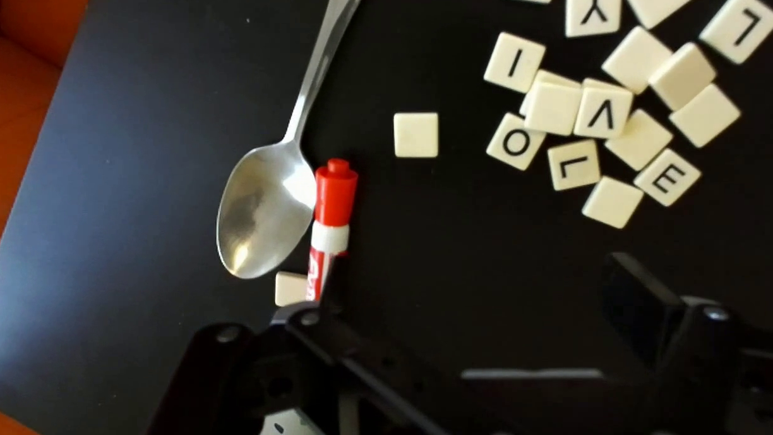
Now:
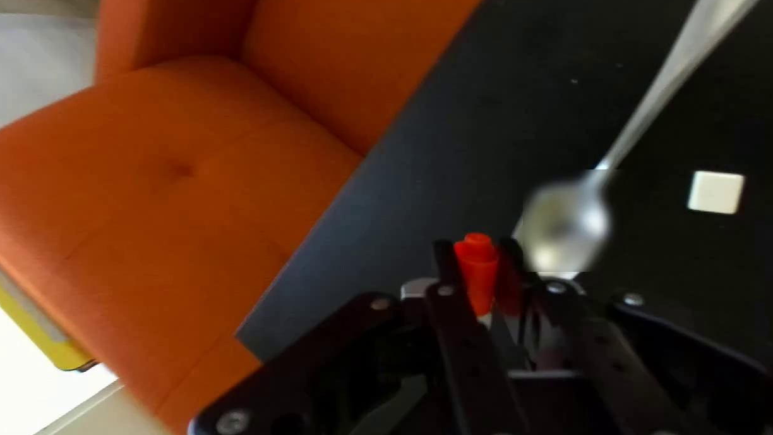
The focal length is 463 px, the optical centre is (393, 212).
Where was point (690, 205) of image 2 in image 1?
[396, 152]
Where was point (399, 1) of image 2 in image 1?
out of view
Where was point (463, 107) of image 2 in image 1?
[132, 62]
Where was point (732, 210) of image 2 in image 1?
[435, 152]
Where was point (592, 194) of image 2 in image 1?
[291, 151]
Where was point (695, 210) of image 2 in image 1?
[402, 158]
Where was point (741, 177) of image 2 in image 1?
[435, 114]
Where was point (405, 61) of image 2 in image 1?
hidden
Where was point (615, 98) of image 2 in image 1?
[293, 36]
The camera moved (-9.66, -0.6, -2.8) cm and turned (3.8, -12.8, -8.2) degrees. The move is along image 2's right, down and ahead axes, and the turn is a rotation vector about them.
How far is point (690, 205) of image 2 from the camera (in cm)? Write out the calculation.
Same point in image 1: (396, 152)
Lens distortion: small
Corrected for the turn = (396, 152) rotated by (-3.8, 12.8, 8.2) degrees = (507, 190)
Disparity in x = 507 - 690 = -183 px
Pixels from centre = 507 - 393 = 114 px
Depth = (focal length * move right - pixels from centre * move ahead) / disparity = (463 * (-9.66) - 114 * (-2.8)) / (-183) = (-4472.58 - (-319.2)) / (-183) = -4153.38 / (-183) = 22.7 cm
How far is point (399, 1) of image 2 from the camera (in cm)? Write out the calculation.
Same point in image 1: out of view, so can't triangulate
Depth: about 66.7 cm
